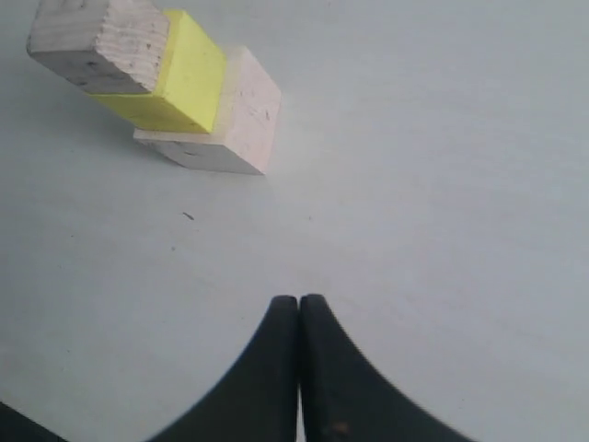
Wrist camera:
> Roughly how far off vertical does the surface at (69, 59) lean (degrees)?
~3 degrees.
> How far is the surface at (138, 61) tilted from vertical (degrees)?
~0 degrees.
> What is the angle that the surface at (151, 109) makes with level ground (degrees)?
~90 degrees.
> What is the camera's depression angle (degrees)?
~67 degrees.
